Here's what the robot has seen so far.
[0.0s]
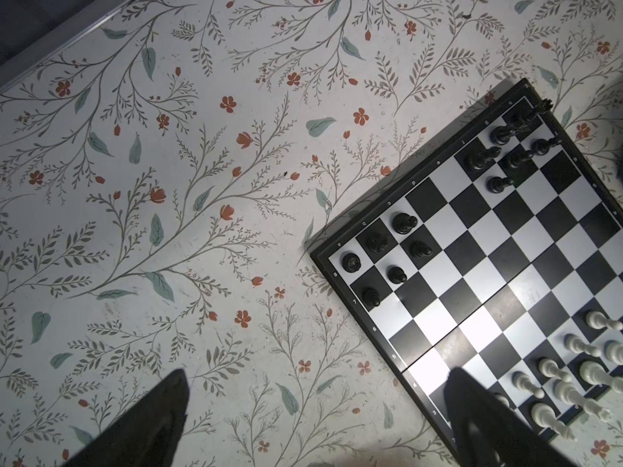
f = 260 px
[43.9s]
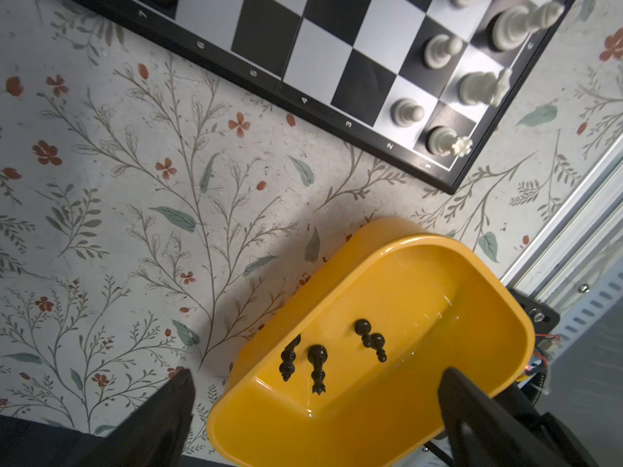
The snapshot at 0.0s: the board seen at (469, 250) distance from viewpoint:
25.9cm
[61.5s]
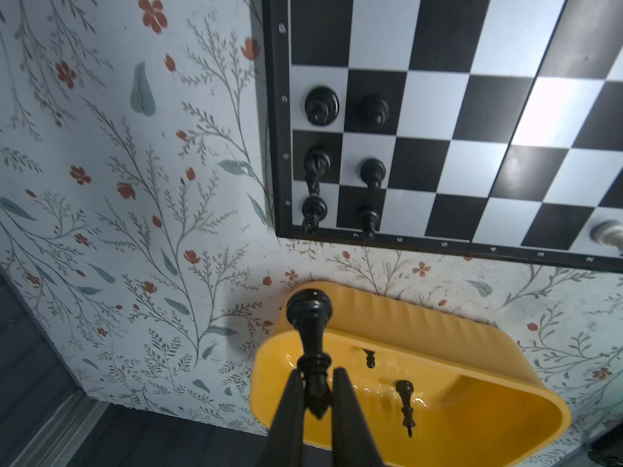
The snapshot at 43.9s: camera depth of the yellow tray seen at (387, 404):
26.0cm
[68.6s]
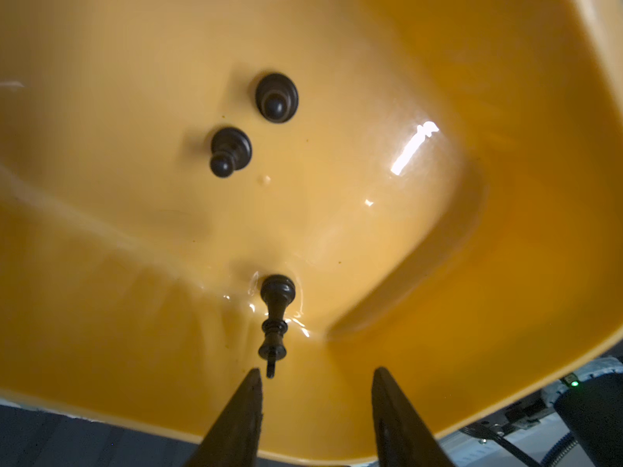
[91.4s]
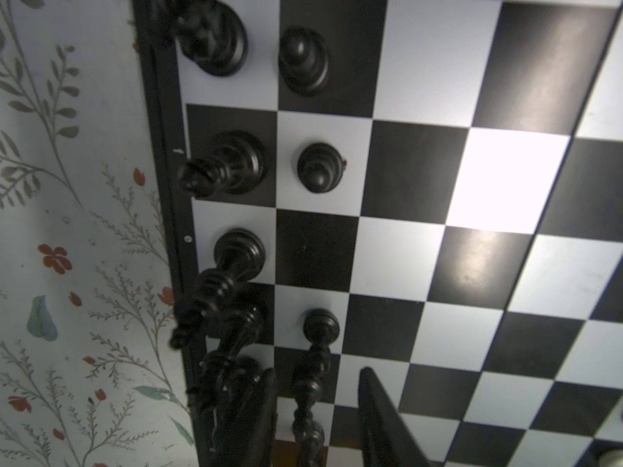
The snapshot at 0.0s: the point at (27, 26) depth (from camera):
29.3cm
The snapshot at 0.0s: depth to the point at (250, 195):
27.8cm
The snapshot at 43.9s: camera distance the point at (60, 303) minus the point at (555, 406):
-8.4cm
